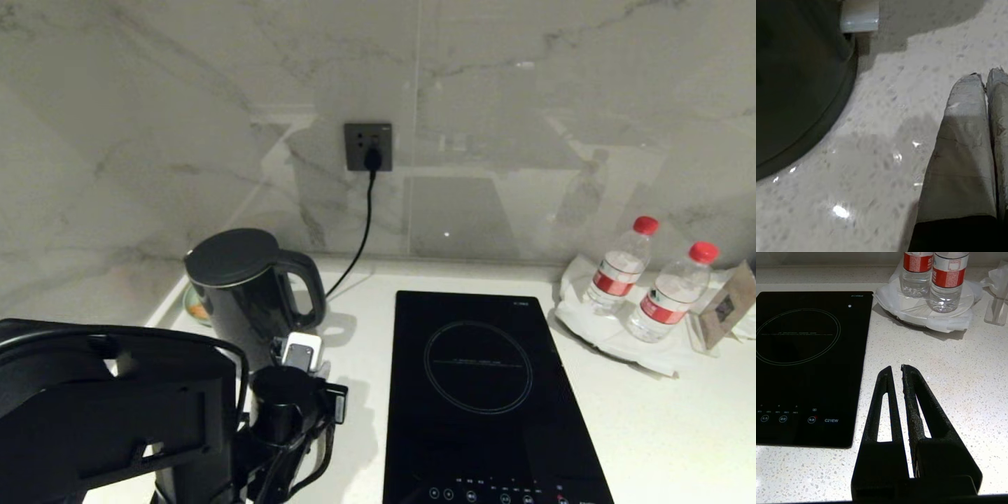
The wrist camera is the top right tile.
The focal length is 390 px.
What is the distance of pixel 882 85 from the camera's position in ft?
0.708

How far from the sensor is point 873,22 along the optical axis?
180 millimetres

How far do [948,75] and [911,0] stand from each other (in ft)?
0.194

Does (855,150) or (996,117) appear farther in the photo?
(855,150)

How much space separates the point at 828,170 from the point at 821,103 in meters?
0.034

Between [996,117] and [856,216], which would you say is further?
[856,216]

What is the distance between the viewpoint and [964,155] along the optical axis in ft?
0.306

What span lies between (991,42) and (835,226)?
0.420 feet

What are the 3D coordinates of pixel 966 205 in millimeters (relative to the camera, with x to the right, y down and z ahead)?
(18, 17, 81)

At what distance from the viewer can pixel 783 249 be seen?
0.628 ft

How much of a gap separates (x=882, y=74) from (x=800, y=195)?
0.252 feet

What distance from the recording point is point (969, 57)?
0.694ft

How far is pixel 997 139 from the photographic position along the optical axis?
95 mm

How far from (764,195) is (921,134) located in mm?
83

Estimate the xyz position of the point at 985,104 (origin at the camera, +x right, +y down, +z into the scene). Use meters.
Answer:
(0.031, -0.006, 0.112)

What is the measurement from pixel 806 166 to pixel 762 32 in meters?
0.081

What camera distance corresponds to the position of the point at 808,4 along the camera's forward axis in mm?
157

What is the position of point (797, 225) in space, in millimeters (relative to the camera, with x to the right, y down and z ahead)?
(-39, 47, 195)

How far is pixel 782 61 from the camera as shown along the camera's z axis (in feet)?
0.530

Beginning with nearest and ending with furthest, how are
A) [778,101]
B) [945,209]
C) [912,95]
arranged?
[945,209] → [778,101] → [912,95]

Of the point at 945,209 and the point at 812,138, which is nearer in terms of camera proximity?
the point at 945,209

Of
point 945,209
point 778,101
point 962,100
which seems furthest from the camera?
point 778,101

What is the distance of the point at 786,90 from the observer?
6.81 inches
